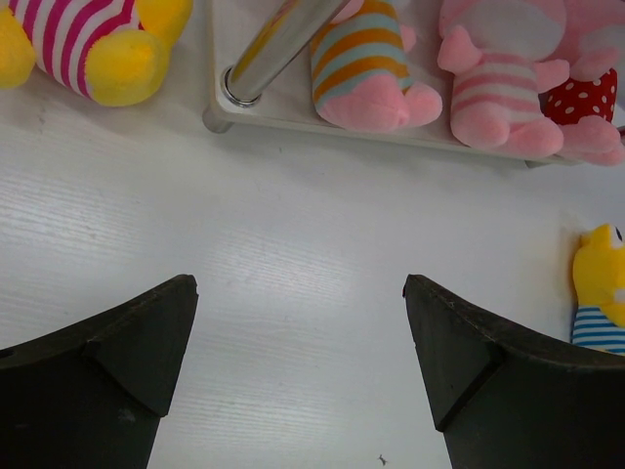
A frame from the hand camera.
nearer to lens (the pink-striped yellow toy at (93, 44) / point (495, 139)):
the pink-striped yellow toy at (93, 44)
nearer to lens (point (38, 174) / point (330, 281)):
point (38, 174)
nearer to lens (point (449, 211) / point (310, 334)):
point (310, 334)
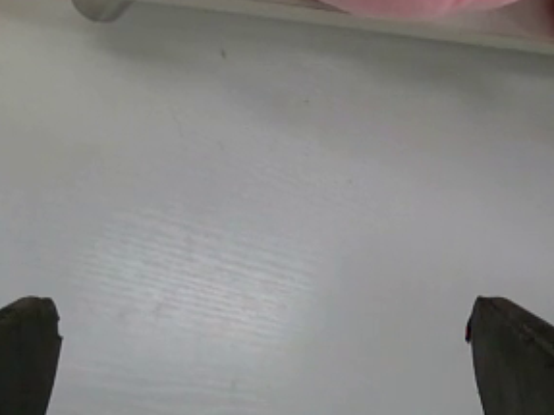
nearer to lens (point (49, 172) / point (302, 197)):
point (49, 172)
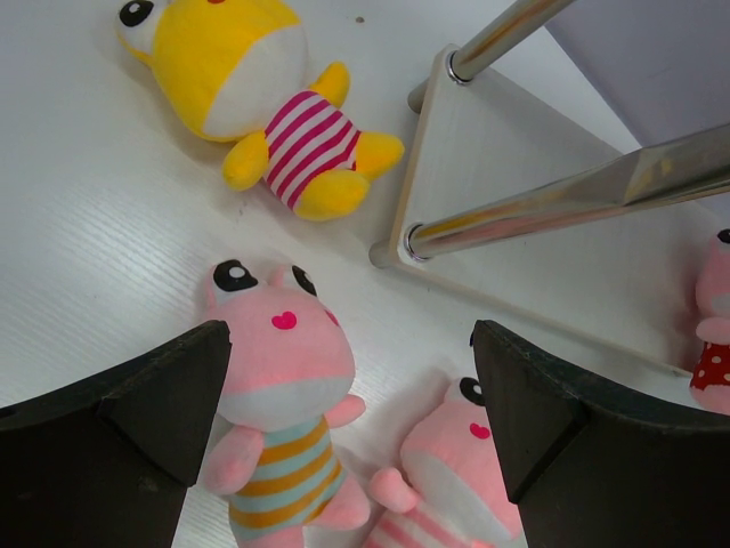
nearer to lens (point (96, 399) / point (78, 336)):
point (96, 399)
